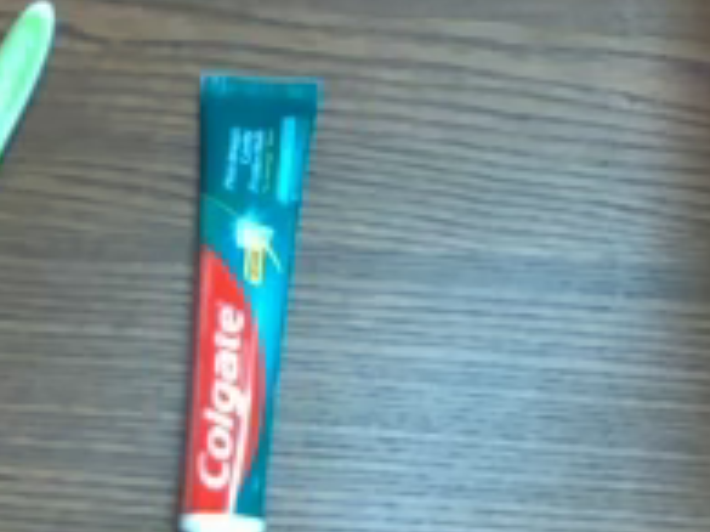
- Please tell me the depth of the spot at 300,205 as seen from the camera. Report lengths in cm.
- 33.6 cm
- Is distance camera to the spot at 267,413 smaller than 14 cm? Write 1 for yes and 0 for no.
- 0
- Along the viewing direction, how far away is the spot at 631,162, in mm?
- 349 mm
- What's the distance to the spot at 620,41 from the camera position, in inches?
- 14.1 in
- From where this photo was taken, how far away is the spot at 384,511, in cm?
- 31.7 cm
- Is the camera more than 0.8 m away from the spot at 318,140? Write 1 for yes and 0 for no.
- 0
